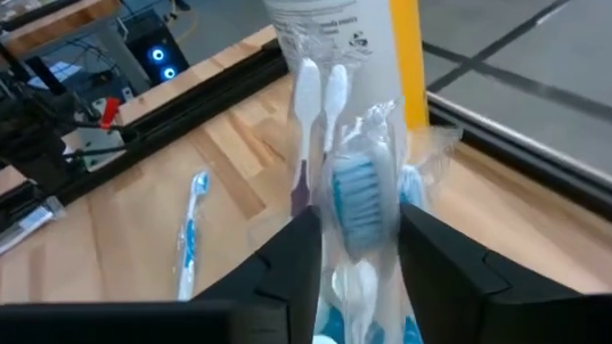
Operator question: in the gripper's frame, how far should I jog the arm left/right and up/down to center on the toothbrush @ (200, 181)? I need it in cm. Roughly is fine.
left by 15 cm, down by 11 cm

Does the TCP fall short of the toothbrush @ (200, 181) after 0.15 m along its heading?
yep

